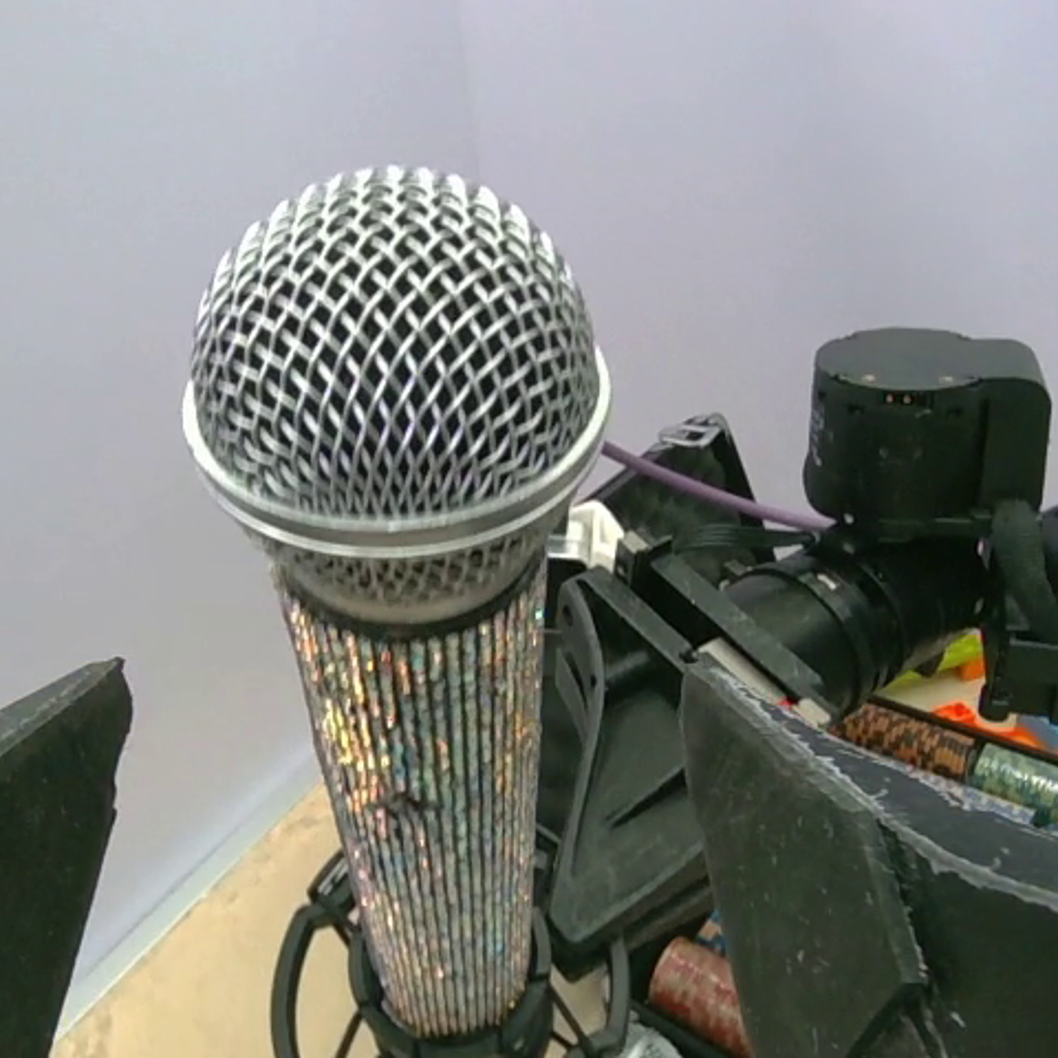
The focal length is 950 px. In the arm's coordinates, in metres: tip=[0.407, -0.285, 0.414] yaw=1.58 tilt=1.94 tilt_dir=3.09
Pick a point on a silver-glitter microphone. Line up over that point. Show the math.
Silver-glitter microphone: pixel (395, 395)
Going straight down, the gripper lands at: (402, 692)
Error right in the image ≈ 0.009 m
Error up in the image ≈ -0.013 m, ignoring height (the point only appears above the landing spot because of the viewpoint)
Image right, in the arm's axes = (cos(yaw), sin(yaw)) = (cos(1.58), sin(1.58)) = (-0.009, 1.000)
Image up, in the arm's axes = (-sin(yaw), cos(yaw)) = (-1.000, -0.009)
Move = error right × image right + error up × image up = 0.009 × (-0.009, 1.000) + (-0.013) × (-1.000, -0.009) = (0.013, 0.009) m
Goal = tip + move = (0.407, -0.285) + (0.013, 0.009) = (0.420, -0.276) m
Length of the move = √(0.013² + 0.009²) = 0.016 m
Lined up before the move (within 0.02 m)? 0.016 < 0.02, so yes
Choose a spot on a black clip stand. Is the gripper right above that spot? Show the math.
Black clip stand: pixel (538, 1012)
Going straight down, the gripper lands at: (402, 692)
Error right in the image ≈ 0.011 m
Error up in the image ≈ 0.040 m, ignoring height (the point only appears below the landing spot because of the viewpoint)
Image right, in the arm's axes = (cos(yaw), sin(yaw)) = (cos(1.58), sin(1.58)) = (-0.009, 1.000)
Image up, in the arm's axes = (-sin(yaw), cos(yaw)) = (-1.000, -0.009)
Move = error right × image right + error up × image up = 0.011 × (-0.009, 1.000) + 0.040 × (-1.000, -0.009) = (-0.040, 0.011) m
Goal = tip + move = (0.407, -0.285) + (-0.040, 0.011) = (0.367, -0.274) m
Length of the move = √((-0.040)² + 0.011²) = 0.041 m
Lined up (within 0.02 m)? 0.041 ≥ 0.02, so no
